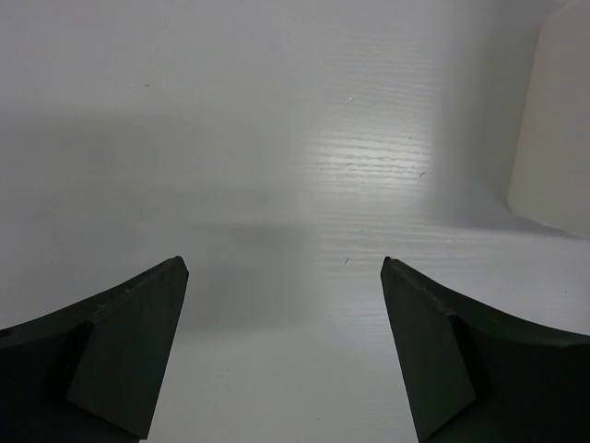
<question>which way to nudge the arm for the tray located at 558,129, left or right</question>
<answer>right</answer>
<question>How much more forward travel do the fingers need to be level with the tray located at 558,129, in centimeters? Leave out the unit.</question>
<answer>9</answer>
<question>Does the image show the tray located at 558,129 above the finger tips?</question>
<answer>yes</answer>
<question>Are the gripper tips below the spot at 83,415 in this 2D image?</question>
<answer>no</answer>
